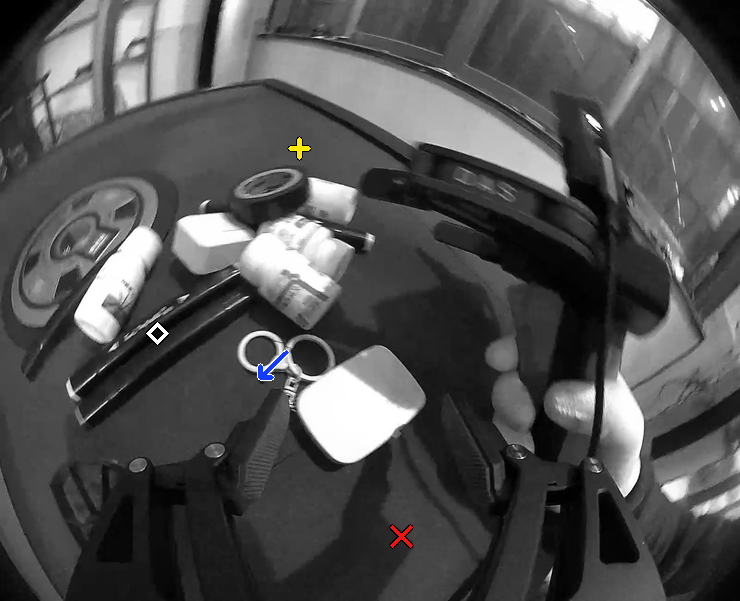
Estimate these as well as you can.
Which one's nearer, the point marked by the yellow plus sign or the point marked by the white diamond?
It looks like the point marked by the white diamond is nearer.
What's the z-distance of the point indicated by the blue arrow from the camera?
Around 16.1 cm.
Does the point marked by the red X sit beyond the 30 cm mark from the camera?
No
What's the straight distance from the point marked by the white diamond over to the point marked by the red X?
Estimated: 19.2 cm.
